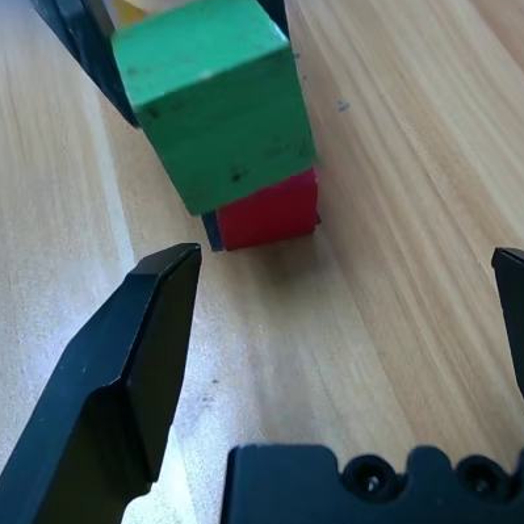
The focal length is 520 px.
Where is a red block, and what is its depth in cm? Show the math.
Location: (268, 209)
Endpoints: (221, 239), (317, 197)
Apparent size = √((317 - 221)² + (239 - 197)²) = 105 px
Real size ≈ 4.3 cm
Distance from the camera = focal length · real size / apparent size = 520 · 4.3 / 105 = 21.3 cm
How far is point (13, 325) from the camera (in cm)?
19.9
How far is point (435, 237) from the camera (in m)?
0.23
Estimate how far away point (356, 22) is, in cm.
29.0
